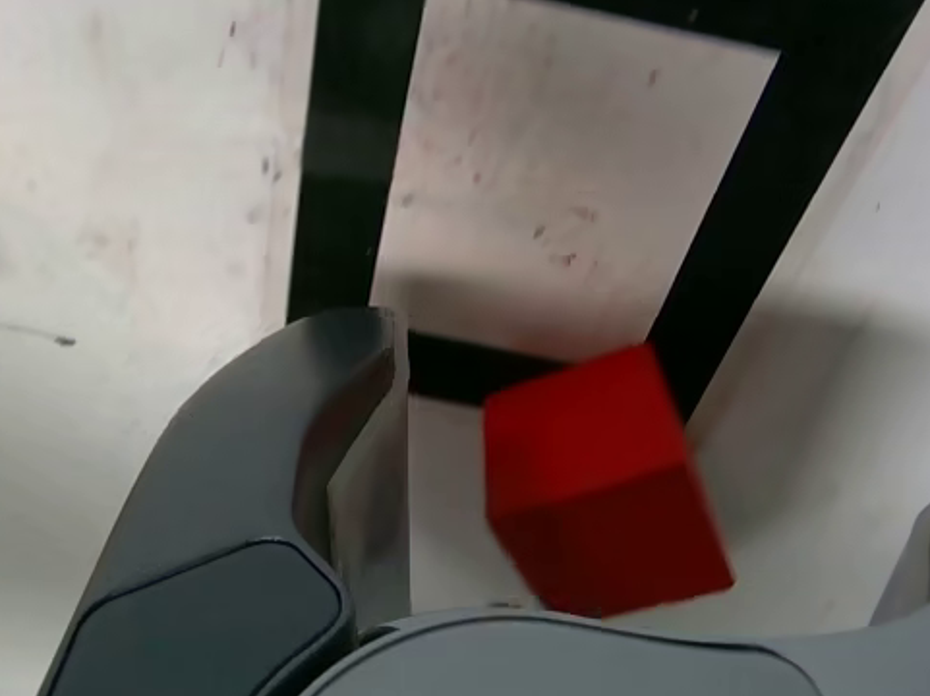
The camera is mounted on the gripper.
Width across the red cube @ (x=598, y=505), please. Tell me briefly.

About 37 millimeters across.

